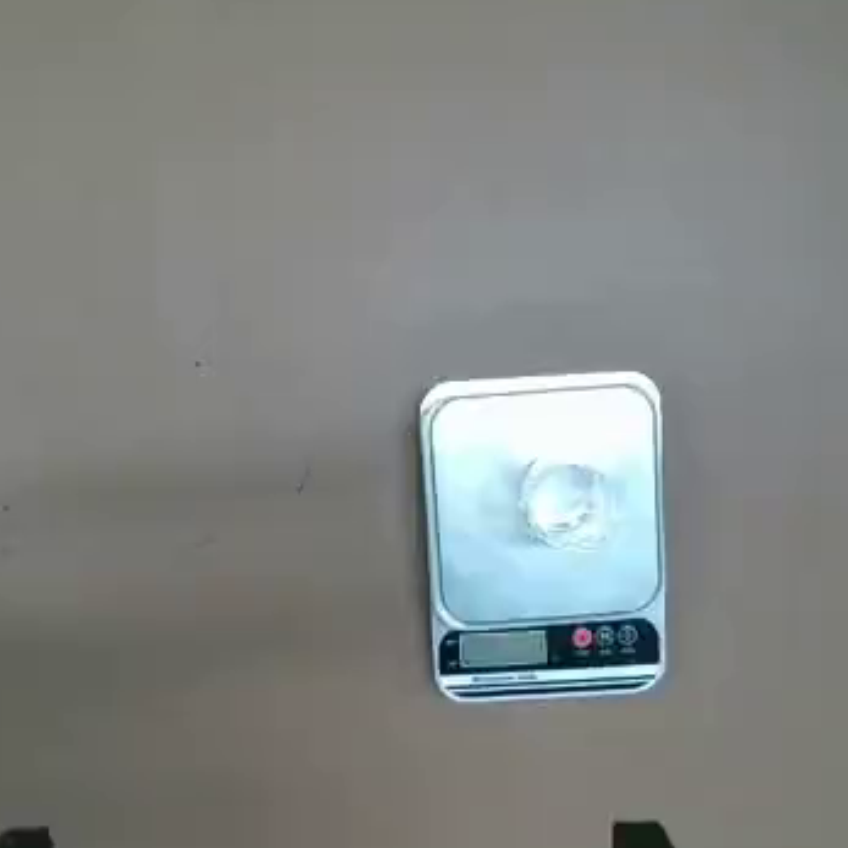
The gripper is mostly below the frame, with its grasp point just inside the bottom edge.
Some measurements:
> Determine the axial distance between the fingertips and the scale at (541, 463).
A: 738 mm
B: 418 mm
B
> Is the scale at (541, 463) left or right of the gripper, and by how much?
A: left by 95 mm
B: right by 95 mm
B
